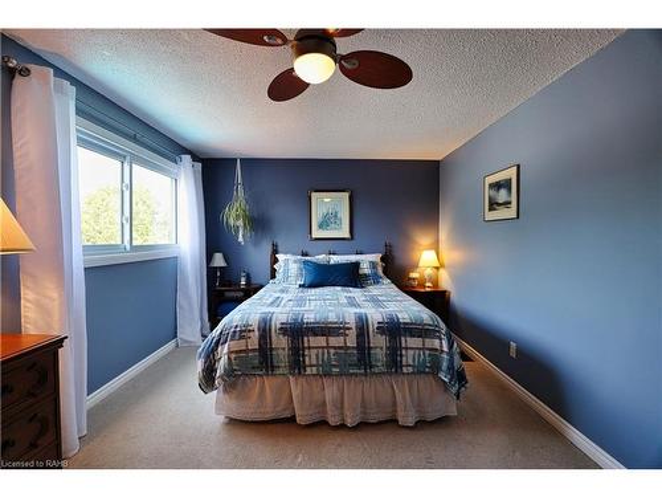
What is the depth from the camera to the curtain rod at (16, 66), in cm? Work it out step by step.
Edges: (1, 57), (30, 74)
True size across the line of sight ~ 17.7 cm
Size in pixels = sqrt((30 - 1)**2 + (74 - 57)**2) = 34 px
Focal length ~ 310 px
Distance from the camera = focal length * true size / size in pixels = 310 * 17.7 / 34 = 161.4 cm
